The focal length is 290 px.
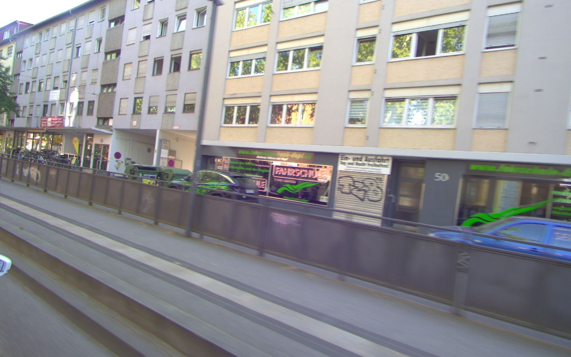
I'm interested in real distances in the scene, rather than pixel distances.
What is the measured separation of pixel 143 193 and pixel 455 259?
6183mm

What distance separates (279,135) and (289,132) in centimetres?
62

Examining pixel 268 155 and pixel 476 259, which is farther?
pixel 268 155

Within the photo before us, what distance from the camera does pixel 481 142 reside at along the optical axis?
35.8ft

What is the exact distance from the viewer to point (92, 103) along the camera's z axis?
2913 cm

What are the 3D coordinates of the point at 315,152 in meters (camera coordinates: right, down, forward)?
(1.42, -1.62, 14.45)

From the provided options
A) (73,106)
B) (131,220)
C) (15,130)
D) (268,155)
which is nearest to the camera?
(131,220)

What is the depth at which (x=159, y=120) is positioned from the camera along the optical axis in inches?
831

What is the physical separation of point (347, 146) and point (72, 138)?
29120mm

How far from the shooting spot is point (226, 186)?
11265 millimetres

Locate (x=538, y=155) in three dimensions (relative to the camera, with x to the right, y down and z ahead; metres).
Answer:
(8.53, -1.00, 9.94)

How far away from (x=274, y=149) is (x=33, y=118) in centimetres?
3358

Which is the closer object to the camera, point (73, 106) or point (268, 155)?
point (268, 155)

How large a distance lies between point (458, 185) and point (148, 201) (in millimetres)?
10728

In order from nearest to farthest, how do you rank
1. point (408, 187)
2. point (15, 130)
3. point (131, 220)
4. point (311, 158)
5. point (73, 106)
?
1. point (131, 220)
2. point (408, 187)
3. point (311, 158)
4. point (73, 106)
5. point (15, 130)

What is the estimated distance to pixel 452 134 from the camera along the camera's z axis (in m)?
11.4

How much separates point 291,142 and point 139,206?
957 centimetres

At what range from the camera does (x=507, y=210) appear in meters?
10.5

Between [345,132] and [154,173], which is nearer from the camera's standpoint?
[345,132]

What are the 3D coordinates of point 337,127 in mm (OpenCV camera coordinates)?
(2364, -2681, 13818)

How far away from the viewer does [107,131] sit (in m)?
24.0

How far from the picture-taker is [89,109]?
2694 cm

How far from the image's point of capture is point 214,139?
17872 millimetres
